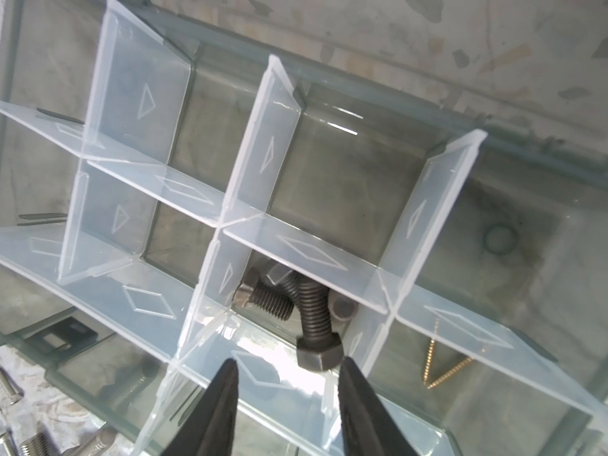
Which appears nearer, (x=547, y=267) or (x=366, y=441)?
(x=366, y=441)

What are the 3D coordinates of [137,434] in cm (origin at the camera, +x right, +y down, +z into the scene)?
(-9.1, 10.5, 13.4)

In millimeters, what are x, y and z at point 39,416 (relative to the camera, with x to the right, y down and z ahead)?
(-241, 160, 217)

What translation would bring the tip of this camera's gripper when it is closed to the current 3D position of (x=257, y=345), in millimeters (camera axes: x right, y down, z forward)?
(-20, 12, 50)

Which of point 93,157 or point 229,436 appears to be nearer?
point 229,436

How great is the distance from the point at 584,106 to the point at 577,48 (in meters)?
0.024

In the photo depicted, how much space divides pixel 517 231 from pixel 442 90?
0.076 metres

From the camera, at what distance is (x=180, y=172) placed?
0.158m

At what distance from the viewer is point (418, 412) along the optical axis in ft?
0.498

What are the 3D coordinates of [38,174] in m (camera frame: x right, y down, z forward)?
(-0.208, -0.039, 0.187)

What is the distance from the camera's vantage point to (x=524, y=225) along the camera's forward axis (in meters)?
0.133

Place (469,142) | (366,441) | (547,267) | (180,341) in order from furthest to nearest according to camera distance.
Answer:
(547,267) > (180,341) > (469,142) > (366,441)

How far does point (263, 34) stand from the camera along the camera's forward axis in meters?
0.145

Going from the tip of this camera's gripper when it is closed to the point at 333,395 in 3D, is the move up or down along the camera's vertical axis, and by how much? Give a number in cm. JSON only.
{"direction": "down", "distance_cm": 2.6}

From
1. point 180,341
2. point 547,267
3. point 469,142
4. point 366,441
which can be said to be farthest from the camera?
point 547,267

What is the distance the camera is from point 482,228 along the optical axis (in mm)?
136

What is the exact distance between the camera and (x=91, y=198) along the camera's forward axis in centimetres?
11.8

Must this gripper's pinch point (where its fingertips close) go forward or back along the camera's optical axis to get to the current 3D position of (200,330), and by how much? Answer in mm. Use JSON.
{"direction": "forward", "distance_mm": 29}

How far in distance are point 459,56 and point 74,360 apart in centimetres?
27.2

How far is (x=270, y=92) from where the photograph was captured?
94mm

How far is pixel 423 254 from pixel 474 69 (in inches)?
3.97

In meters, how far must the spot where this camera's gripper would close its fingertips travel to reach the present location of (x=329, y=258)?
0.049

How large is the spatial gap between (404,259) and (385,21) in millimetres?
116

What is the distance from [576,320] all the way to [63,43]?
0.347 m

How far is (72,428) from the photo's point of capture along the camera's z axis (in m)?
0.211

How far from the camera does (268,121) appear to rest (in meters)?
0.103
